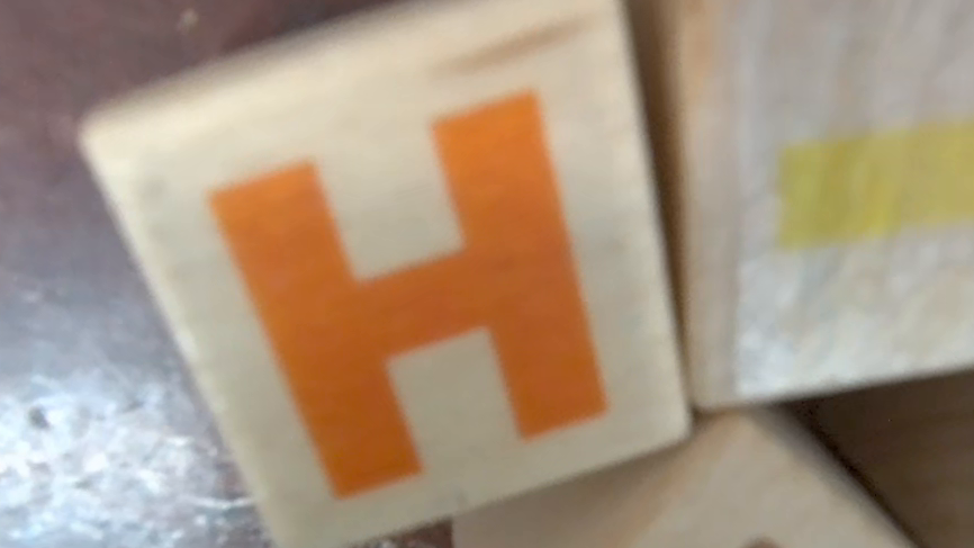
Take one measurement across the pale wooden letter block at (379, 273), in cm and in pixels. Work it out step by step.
Real size ≈ 2.9 cm
Endpoints: (177, 338), (651, 186)
Apparent size = sqrt((651 - 177)^2 + (338 - 186)^2) = 498 px
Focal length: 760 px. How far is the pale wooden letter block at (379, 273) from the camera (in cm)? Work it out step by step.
Depth = focal length * real size / apparent size = 760 * 2.9 / 498 = 4.4 cm
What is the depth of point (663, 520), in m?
0.05
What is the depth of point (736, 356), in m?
0.05
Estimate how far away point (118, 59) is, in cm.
6.5
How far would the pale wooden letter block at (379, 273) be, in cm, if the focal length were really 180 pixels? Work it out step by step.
Depth = focal length * real size / apparent size = 180 * 2.9 / 498 = 1.0 cm
